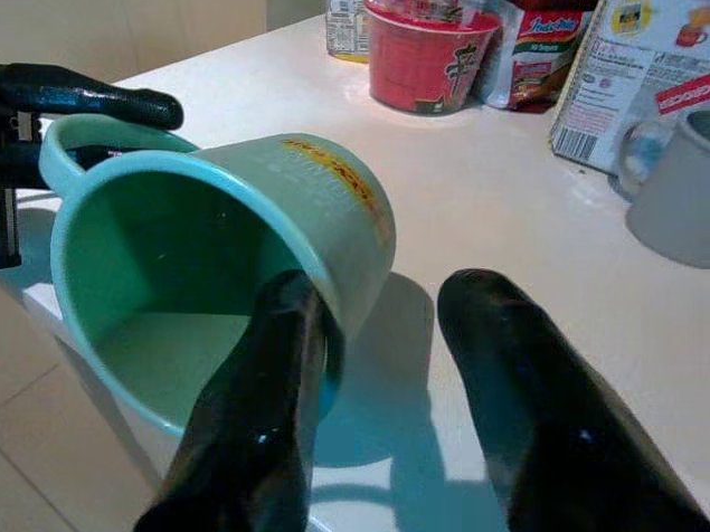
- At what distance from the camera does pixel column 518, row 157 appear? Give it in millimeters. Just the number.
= 406
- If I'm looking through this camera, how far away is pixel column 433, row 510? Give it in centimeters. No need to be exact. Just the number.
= 19
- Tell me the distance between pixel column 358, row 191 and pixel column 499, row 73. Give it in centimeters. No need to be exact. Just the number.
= 39
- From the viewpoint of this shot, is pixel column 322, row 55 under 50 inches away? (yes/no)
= yes
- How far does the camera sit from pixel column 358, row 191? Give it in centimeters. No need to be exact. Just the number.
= 14
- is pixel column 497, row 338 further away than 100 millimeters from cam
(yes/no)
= no
